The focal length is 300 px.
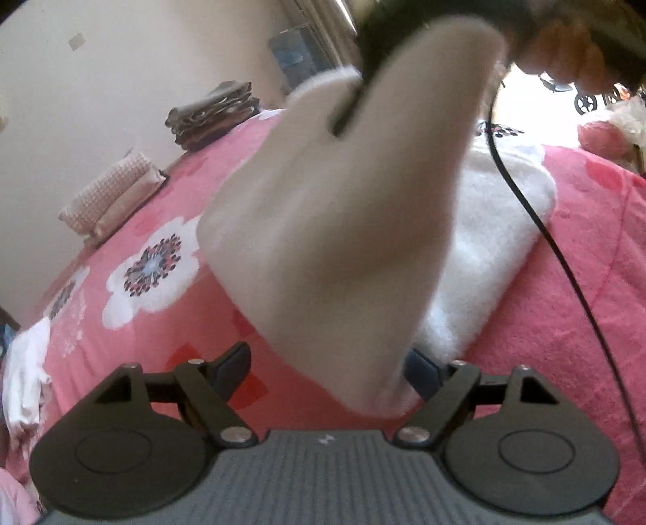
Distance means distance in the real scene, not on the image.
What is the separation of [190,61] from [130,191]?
1.204 meters

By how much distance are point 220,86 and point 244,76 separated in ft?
3.166

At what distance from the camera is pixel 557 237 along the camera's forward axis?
186 millimetres

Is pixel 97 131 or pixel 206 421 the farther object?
pixel 97 131

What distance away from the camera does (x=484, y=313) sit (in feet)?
0.561

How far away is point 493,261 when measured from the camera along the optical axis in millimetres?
179

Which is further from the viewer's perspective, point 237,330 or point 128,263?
point 128,263

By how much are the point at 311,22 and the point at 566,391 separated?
1.950 metres

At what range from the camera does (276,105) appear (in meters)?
1.704

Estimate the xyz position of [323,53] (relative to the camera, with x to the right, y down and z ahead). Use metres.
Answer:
(-0.013, -1.333, 1.438)

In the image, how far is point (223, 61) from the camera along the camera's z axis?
1.377m

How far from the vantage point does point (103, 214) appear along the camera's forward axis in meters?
0.634

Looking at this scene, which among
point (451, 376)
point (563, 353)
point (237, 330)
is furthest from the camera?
point (237, 330)

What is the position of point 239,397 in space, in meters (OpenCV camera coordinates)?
(-0.066, 0.092, 0.213)

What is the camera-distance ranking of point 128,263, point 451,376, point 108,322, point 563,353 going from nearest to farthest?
point 451,376, point 563,353, point 108,322, point 128,263

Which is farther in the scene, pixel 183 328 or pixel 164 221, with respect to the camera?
pixel 164 221

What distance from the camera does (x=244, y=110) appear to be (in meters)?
0.782

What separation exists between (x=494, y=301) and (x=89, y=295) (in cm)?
65.2

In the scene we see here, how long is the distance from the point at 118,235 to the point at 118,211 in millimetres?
80

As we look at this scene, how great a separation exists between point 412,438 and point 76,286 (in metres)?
0.801

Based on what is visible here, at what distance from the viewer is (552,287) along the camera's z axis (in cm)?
16.7

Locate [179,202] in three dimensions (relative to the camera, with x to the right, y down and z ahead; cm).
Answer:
(-30.0, -15.5, 55.7)

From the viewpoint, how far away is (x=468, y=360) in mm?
167
